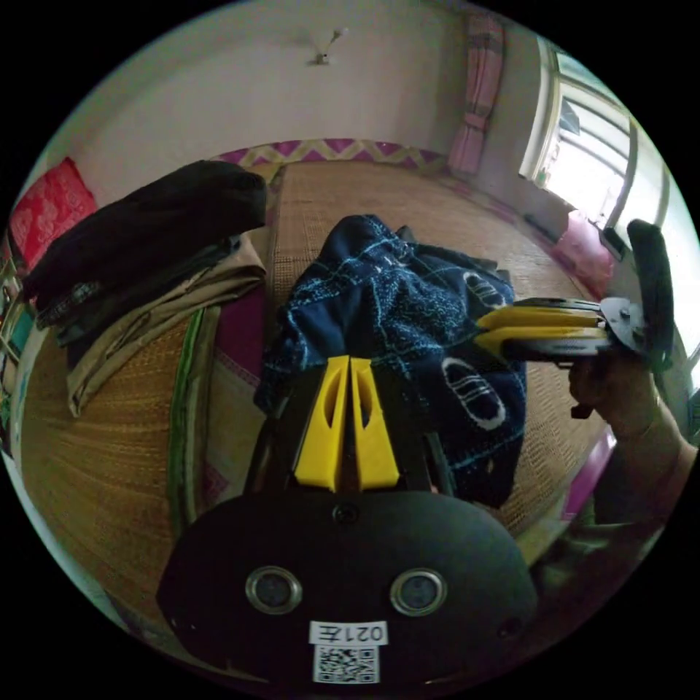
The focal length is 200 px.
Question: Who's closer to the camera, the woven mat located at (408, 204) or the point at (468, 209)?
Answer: The woven mat located at (408, 204)

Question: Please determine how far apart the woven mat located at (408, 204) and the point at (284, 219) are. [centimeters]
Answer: Approximately 51.4 cm

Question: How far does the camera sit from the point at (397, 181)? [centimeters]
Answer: Approximately 95.7 cm

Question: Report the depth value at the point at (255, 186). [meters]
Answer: Approximately 0.202 m

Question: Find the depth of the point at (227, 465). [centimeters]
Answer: Approximately 20.7 cm

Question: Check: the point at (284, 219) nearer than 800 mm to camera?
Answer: Yes

